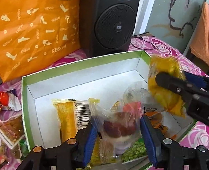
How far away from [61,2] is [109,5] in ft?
0.386

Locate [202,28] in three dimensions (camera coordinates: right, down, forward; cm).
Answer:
(71.2, -43.7, 59.8)

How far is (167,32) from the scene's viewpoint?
640mm

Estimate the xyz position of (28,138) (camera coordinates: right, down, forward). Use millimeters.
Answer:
(-103, 69, 125)

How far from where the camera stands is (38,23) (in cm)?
21.8

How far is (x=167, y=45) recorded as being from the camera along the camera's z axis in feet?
1.592

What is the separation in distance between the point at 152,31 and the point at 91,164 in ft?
2.074

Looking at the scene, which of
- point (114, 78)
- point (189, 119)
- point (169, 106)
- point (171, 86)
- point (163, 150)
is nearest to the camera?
point (163, 150)

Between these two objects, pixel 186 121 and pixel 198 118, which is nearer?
pixel 198 118

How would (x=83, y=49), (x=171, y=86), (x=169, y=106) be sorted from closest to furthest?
(x=171, y=86)
(x=169, y=106)
(x=83, y=49)

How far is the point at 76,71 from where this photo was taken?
0.783 feet

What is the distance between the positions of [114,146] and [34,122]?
0.498ft

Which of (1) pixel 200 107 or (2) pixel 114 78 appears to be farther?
(2) pixel 114 78

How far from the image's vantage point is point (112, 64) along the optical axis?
0.272m

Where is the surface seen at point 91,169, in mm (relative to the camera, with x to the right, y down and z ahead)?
(-26, 135, 159)

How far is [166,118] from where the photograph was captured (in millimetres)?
238

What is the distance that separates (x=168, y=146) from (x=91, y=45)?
10.27 inches

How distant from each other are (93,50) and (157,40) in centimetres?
38.0

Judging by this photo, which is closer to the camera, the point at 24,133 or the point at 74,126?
the point at 74,126

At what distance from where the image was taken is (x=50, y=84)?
0.748 ft

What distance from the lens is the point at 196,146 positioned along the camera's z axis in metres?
0.184

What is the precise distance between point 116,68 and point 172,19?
0.600 m

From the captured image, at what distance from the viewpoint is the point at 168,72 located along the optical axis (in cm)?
14.6
